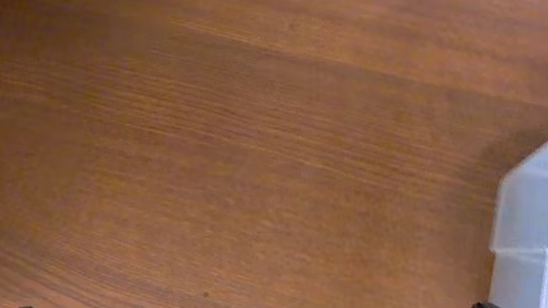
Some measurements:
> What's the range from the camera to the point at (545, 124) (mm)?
Around 389 mm.
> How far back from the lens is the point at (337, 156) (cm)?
Estimated at 38.8 cm.
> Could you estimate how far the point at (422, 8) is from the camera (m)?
Around 0.426 m.
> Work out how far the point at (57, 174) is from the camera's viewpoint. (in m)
Somewhere near 0.394 m.
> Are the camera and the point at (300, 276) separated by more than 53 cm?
No.
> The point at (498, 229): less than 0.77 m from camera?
Yes.
